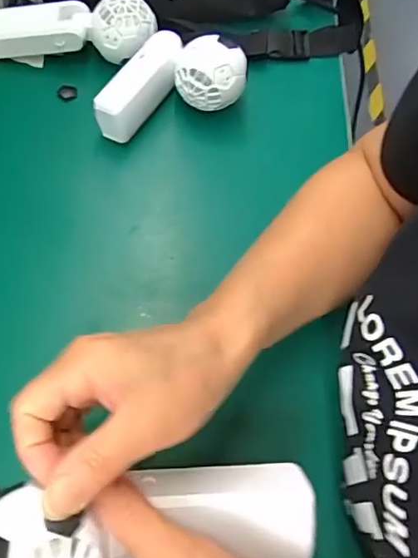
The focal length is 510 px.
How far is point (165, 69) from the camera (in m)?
0.431
